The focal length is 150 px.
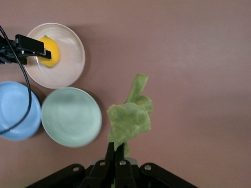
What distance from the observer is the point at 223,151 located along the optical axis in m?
0.497

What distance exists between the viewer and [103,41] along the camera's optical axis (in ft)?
1.529

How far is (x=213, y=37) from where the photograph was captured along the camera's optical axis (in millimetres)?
446

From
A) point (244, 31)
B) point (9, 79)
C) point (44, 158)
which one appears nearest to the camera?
point (244, 31)

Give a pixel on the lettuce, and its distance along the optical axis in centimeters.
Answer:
(129,117), 14.1 centimeters

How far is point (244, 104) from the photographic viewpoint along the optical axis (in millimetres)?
470

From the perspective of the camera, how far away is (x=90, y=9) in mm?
454

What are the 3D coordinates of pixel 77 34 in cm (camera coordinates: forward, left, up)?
(46.7, 15.2, 18.7)

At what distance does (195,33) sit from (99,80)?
324 millimetres

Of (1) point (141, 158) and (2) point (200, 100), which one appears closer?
(2) point (200, 100)

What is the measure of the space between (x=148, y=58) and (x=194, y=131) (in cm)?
28.0

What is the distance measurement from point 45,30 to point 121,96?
12.01 inches

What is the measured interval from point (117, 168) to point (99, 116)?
381 mm

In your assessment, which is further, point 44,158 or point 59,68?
point 44,158

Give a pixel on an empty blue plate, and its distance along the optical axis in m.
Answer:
(14, 110), 0.512 m

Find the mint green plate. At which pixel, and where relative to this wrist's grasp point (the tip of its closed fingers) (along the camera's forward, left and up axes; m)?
[71,117], offset (0.337, 0.172, -0.015)

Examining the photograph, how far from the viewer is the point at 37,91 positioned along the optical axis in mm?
501

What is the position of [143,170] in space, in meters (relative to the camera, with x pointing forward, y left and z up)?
(0.105, -0.012, -0.053)

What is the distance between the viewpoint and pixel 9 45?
1.019 feet

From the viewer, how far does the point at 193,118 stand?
1.597 ft
